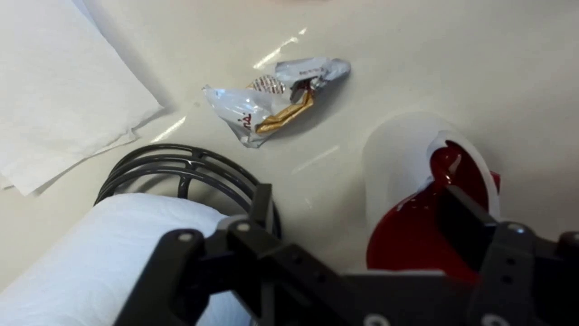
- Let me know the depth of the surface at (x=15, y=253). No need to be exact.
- about 35 centimeters
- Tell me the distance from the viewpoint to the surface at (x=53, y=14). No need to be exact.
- about 23 centimeters
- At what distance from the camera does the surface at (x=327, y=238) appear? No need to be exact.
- about 30 centimeters
